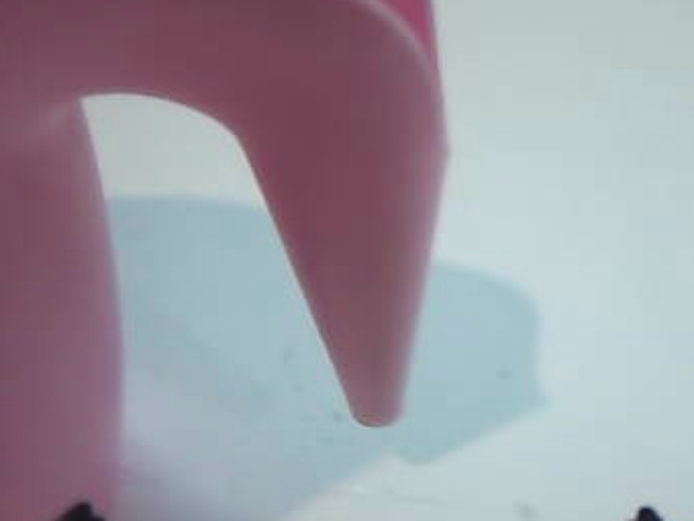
Question: Determine the distance from the spot at pixel (141, 135) to the handle at (348, 186). Use m. Tell me briefly.
Answer: Around 0.224 m.

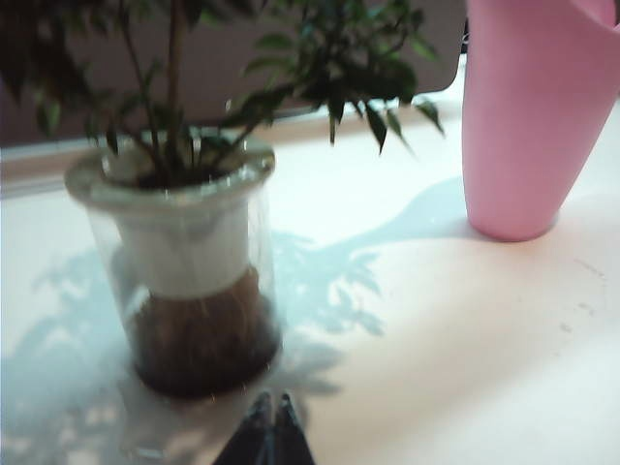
Question: Determine the distance from the potted plant at (190, 262) to the watering can at (529, 116). Use m. Tell me briefly.
Answer: Around 0.281 m.

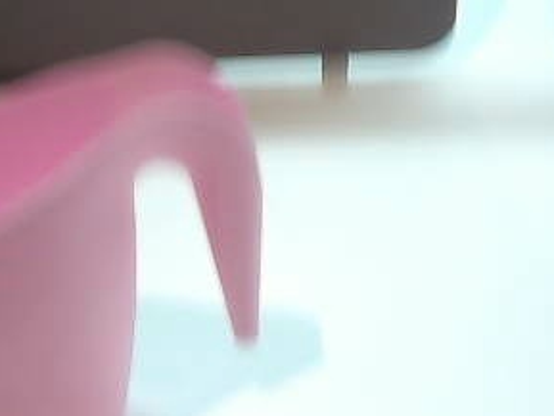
Question: Determine the distance from the can at (6, 254) to the spot at pixel (541, 231). Use m. Tell me briefly.
Answer: Around 0.381 m.

